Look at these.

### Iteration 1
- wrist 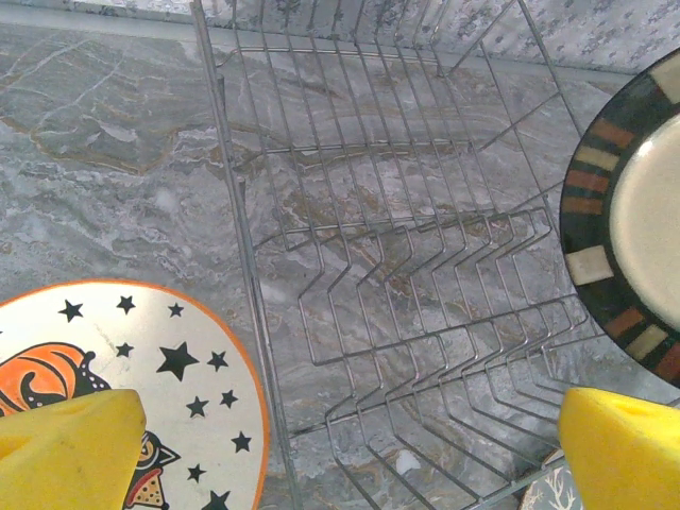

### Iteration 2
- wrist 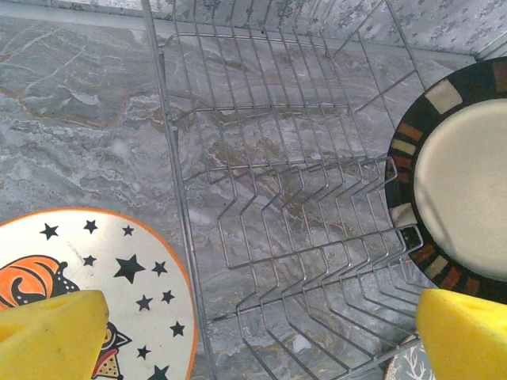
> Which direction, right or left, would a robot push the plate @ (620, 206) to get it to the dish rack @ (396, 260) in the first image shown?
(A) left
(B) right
A
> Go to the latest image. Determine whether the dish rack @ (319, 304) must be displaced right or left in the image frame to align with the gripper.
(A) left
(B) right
A
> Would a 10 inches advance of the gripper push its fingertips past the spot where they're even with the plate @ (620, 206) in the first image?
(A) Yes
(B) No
A
